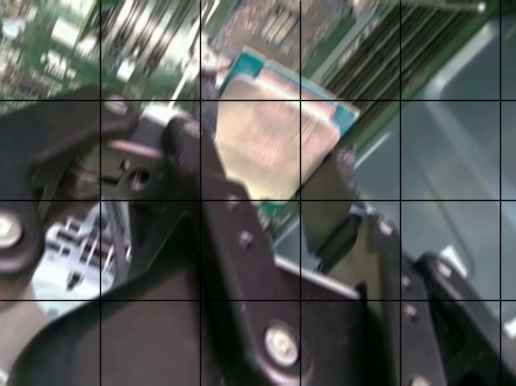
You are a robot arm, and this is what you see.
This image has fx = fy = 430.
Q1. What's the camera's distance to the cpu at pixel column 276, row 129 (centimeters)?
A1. Roughly 14.2 centimeters from the viewpoint.

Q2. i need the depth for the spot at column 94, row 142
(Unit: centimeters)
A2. The spot at column 94, row 142 sits about 9.1 centimeters away.

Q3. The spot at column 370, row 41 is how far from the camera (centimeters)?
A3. I'd estimate 23.3 centimeters.

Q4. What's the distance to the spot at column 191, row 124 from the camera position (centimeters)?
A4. That's 11.0 centimeters.

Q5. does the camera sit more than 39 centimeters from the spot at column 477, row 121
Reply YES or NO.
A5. NO

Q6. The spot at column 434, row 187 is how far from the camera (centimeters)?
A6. The depth is 21.2 centimeters.

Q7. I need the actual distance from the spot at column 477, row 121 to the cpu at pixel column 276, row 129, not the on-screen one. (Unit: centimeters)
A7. 12.2 centimeters

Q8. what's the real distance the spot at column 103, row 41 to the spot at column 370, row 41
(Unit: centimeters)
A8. It comes to 14.4 centimeters.

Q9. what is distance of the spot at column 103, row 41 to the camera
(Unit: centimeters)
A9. Approximately 22.0 centimeters.

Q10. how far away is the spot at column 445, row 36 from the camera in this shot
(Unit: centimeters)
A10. The camera is 23.1 centimeters from the spot at column 445, row 36.

